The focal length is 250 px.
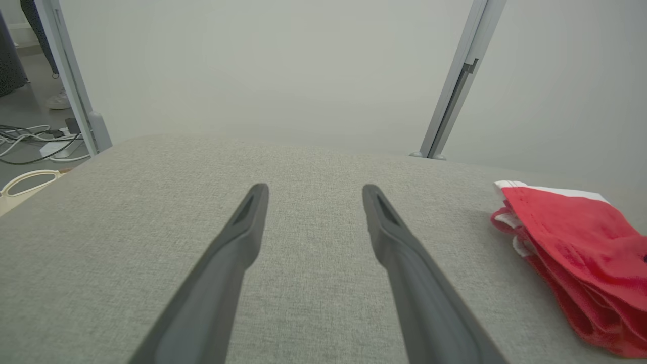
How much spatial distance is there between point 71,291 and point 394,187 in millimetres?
317

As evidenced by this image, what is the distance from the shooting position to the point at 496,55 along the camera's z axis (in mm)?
576

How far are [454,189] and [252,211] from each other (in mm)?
313

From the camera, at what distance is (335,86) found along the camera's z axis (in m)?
0.635

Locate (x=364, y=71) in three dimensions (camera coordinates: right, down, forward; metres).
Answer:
(0.099, -0.251, 0.611)

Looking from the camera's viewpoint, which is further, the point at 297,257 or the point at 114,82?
the point at 114,82

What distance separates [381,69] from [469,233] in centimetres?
47.3

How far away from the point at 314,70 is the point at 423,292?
628 millimetres

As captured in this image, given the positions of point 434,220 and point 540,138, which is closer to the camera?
point 434,220

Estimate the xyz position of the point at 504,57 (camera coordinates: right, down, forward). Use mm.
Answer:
(426, -273, 577)

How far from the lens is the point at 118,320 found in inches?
6.22

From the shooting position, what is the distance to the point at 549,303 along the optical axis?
19.6cm

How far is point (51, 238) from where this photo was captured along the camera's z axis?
0.677 feet

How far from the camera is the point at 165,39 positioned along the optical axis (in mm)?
599

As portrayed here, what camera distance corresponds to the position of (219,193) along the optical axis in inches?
10.83

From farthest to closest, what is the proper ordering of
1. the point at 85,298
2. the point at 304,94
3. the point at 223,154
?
the point at 304,94
the point at 223,154
the point at 85,298

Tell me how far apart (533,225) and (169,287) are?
0.299 meters

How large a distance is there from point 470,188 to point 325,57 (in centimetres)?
44.7

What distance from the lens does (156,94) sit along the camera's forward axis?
0.675 meters

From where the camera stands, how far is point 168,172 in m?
0.304

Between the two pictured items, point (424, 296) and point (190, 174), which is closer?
point (424, 296)

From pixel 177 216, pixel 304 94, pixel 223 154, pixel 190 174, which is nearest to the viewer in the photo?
pixel 177 216

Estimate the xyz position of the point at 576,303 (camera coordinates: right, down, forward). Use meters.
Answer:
(0.182, 0.095, 0.169)
